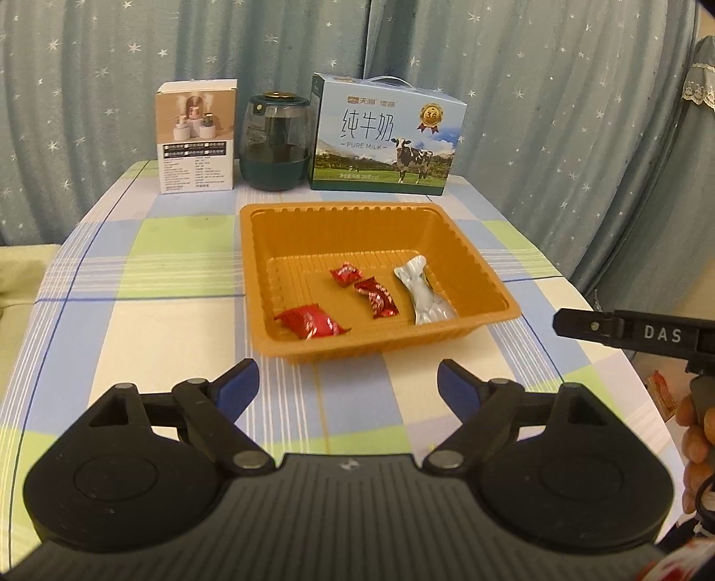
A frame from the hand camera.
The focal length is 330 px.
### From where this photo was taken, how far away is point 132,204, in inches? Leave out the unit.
18.5

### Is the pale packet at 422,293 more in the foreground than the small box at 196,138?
Yes

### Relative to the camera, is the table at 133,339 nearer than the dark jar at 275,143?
Yes

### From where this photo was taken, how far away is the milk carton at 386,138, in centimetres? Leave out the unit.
55.3

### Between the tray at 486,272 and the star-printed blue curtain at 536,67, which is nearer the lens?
tray

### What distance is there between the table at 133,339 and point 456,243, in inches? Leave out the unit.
15.6

